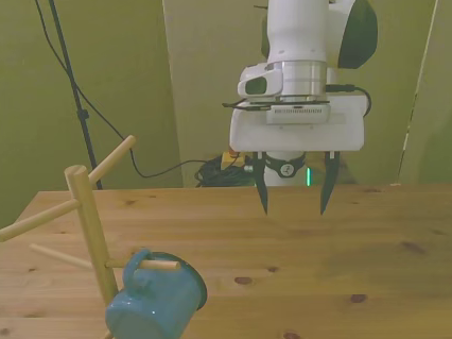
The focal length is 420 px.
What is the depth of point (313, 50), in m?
0.577
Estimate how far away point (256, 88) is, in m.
0.604
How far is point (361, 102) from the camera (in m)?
0.616
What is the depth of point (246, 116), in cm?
62.8
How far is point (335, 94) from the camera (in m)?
0.619
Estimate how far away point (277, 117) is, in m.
0.626
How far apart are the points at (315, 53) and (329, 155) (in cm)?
14.8
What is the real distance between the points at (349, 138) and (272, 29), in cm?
19.3
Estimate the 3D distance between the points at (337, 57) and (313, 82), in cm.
11.2
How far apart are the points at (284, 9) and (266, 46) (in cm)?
8.1
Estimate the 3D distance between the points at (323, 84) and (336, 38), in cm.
10.1
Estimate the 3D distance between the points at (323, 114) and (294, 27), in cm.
12.8
